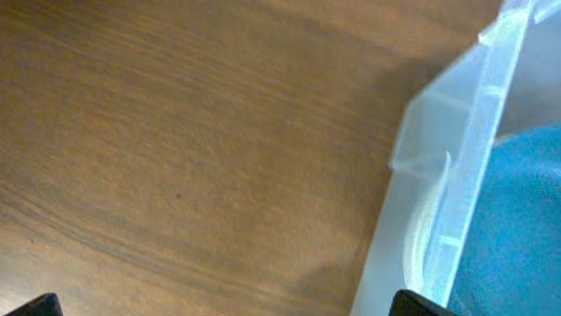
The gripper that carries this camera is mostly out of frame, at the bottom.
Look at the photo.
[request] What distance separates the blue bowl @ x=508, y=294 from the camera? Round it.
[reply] 28cm
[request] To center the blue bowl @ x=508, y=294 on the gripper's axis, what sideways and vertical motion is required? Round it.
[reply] right 23cm, down 13cm
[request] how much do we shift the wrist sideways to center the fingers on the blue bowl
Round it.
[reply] right 23cm
